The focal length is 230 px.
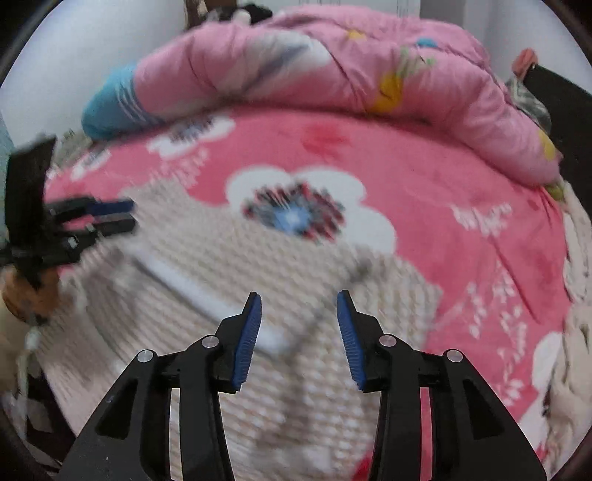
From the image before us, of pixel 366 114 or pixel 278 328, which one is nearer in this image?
pixel 278 328

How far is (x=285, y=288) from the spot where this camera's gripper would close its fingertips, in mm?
51

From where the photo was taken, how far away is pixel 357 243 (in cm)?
25.8

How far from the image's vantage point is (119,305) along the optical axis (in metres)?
0.17

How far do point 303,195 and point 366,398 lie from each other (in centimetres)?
25.5

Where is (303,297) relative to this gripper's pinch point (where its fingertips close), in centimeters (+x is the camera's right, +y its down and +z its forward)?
(0.0, 0.6, 4.5)

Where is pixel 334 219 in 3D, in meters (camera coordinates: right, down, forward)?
(0.042, -0.029, 0.281)

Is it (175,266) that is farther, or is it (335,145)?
(335,145)

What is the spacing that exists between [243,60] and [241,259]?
503 millimetres

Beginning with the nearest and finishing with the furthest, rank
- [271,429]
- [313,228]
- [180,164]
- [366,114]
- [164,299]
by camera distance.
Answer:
[271,429] → [164,299] → [313,228] → [180,164] → [366,114]

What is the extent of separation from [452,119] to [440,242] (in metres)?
0.36

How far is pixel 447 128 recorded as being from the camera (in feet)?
1.34

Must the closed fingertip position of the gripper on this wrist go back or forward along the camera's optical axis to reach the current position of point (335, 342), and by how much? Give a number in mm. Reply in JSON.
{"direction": "forward", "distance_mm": 32}

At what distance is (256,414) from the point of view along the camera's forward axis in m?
0.14

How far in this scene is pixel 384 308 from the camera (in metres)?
0.17

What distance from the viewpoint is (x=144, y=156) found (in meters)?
0.43

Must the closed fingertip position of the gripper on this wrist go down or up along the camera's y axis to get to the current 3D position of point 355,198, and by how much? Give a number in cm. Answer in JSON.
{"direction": "up", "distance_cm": 9.9}

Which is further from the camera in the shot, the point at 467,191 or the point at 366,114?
the point at 366,114

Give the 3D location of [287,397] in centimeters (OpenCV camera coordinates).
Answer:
(-1.0, 11.6, 14.2)

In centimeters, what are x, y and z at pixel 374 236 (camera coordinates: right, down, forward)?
(8.8, -0.8, 26.3)

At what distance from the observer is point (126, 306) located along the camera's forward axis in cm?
17.5

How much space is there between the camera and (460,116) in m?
0.36

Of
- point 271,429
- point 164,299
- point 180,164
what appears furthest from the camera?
point 180,164

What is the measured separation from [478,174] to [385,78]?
0.28 metres

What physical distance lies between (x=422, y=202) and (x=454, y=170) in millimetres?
151

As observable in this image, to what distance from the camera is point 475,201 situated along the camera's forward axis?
29.7cm

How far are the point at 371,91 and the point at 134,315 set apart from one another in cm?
57.2
